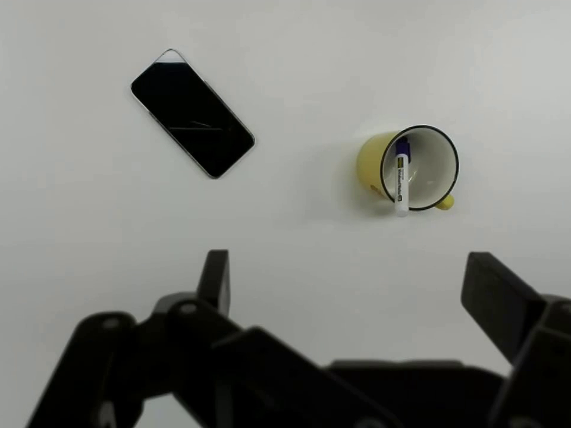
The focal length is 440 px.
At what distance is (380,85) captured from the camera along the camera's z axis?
0.562 metres

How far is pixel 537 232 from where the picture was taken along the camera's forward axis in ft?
2.122

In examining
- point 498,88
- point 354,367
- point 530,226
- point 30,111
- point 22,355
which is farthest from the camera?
point 530,226

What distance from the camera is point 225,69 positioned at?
52.0 cm

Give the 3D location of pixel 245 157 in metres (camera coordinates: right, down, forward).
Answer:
(-0.049, -0.071, 0.541)

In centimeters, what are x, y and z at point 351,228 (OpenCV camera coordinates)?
(8.8, 2.0, 58.6)

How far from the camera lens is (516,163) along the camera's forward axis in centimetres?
62.2

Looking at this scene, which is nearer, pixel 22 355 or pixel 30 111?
pixel 30 111

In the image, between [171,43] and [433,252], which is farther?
[433,252]

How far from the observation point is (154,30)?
1.629 ft

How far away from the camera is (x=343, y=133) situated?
0.562 meters

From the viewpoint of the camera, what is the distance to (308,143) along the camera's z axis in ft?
1.818

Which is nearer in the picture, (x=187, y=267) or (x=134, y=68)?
(x=134, y=68)

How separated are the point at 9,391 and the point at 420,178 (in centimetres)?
58.6

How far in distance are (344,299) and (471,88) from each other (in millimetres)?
329

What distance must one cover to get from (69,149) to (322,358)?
1.397 feet

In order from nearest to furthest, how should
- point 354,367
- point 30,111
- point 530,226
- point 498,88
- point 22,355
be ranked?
1. point 354,367
2. point 30,111
3. point 22,355
4. point 498,88
5. point 530,226

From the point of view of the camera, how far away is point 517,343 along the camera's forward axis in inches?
5.16

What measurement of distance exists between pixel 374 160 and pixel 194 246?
244 millimetres

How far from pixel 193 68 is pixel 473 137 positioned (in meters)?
0.378

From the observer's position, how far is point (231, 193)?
54.5cm

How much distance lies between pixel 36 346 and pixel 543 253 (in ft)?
2.319

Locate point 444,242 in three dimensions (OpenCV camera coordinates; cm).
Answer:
(22.0, 3.9, 61.8)
